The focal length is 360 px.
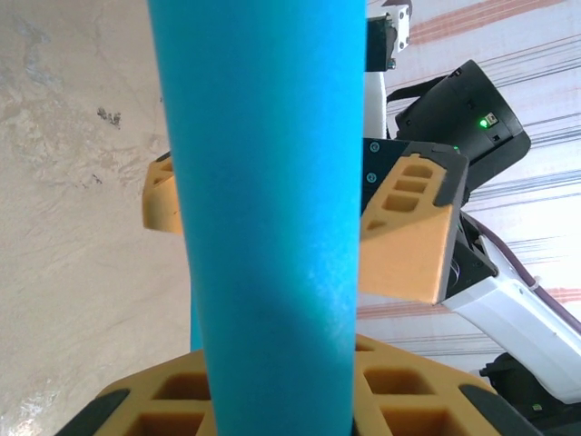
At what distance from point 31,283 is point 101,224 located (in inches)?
3.33

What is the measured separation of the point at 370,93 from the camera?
0.182m

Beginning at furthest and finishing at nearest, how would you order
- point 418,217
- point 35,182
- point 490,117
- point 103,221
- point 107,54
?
point 107,54, point 103,221, point 35,182, point 490,117, point 418,217

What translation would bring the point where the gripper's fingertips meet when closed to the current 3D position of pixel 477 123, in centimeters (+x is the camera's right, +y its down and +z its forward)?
(11.4, -9.0, 11.7)

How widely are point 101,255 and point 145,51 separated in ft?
0.881

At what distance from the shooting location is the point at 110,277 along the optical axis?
13.35 inches

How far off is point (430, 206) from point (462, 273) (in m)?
0.185

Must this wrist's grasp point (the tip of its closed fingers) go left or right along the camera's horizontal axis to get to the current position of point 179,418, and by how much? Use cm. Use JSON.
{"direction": "left", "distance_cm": 1.9}

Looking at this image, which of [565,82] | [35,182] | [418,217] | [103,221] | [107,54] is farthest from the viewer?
[565,82]

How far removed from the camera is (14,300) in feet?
0.843

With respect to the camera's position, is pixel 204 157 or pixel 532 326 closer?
pixel 204 157

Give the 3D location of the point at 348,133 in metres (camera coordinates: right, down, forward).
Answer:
(0.007, -0.010, 0.042)

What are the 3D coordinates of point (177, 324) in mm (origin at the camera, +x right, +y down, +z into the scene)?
(-130, 129, 418)

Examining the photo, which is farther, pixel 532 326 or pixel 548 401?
pixel 548 401

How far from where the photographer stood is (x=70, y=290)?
299 millimetres

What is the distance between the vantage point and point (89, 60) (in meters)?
0.356

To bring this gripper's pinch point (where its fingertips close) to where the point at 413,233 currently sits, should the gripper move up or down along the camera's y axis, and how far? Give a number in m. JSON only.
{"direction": "up", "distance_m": 0.029}

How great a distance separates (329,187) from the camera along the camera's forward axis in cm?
4.2

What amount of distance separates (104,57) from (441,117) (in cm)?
35.0

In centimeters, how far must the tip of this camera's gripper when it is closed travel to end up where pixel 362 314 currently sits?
73.6

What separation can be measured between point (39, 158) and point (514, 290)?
40.4 centimetres

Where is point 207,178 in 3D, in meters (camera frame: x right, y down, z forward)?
(-0.009, -0.004, 0.041)

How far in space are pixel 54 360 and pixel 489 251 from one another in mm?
360

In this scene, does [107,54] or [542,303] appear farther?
[107,54]

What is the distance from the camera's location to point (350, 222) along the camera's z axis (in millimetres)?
45

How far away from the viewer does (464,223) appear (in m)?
0.293

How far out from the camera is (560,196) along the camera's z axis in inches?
22.91
